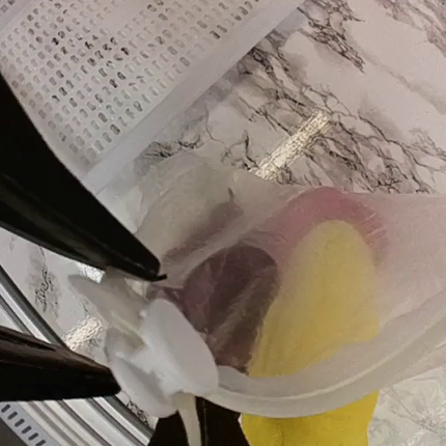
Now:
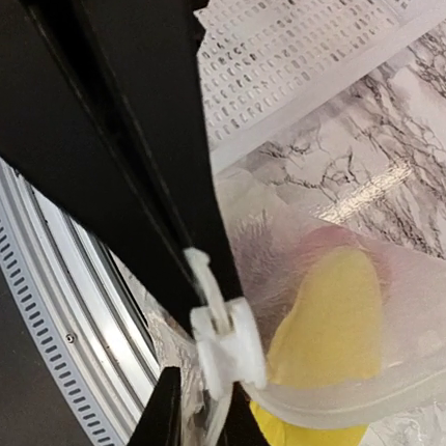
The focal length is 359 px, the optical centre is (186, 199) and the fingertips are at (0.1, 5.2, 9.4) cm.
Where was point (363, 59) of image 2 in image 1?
[248, 31]
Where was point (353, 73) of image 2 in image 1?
[238, 48]
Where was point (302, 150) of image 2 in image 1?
[192, 144]
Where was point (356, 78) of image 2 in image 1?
[242, 53]
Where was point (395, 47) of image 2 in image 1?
[283, 12]
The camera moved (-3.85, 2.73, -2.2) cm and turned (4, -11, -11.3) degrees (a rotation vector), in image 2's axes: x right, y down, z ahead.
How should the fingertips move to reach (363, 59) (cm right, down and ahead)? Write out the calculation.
In image 1: (248, 31)
Lens distortion: too large to triangulate
Depth by eye ≈ 21.6 cm
Right of the camera ≈ 12.3 cm
Down from the camera ≈ -9.8 cm
From the fingertips = (right, down, depth) - fingertips = (12.3, -9.8, 21.6) - (0.1, 5.2, 9.4) = (12.2, -15.0, 12.2) cm
Is that point where the fingertips would close? no
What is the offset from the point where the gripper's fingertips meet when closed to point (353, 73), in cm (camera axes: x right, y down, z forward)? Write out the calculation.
In image 1: (238, 48)
Lens distortion: too large to triangulate
Depth by eye ≈ 21.9 cm
Right of the camera ≈ 11.5 cm
Down from the camera ≈ -8.7 cm
From the fingertips = (right, down, depth) - fingertips = (11.5, -8.7, 21.9) - (0.1, 5.2, 9.4) = (11.4, -13.9, 12.5) cm
Is that point where the fingertips would close? no
